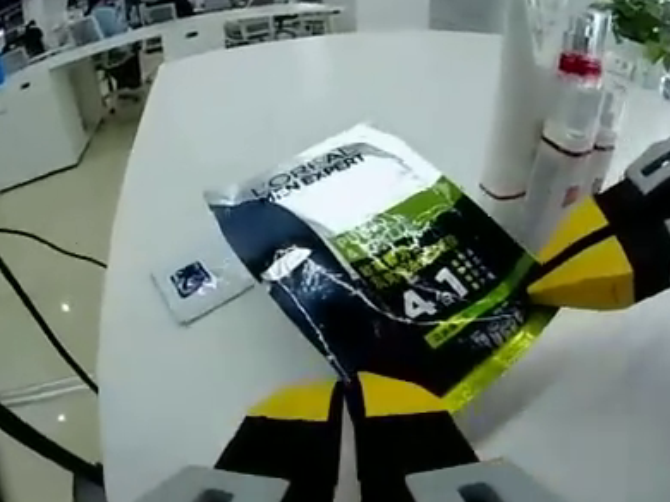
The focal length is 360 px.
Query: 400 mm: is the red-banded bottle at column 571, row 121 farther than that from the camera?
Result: no
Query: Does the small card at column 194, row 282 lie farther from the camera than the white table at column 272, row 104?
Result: no
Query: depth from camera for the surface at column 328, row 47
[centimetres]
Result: 76.2 cm
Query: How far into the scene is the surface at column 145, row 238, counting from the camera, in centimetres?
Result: 24.7 cm
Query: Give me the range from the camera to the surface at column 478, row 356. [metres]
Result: 0.128 m
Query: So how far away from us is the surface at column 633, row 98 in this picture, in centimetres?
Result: 56.3 cm
